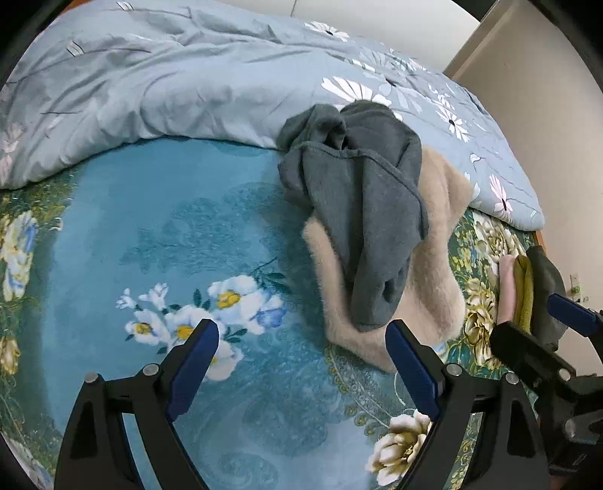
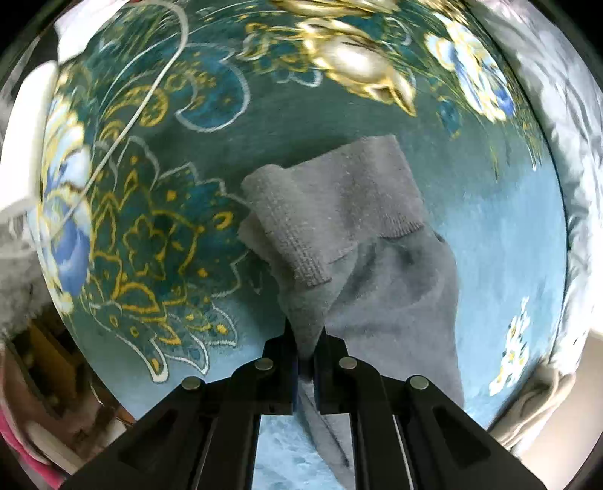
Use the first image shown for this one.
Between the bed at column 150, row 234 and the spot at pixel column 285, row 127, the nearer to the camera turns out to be the bed at column 150, row 234.
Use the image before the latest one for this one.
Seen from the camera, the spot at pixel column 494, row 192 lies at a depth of 43.7 centimeters.
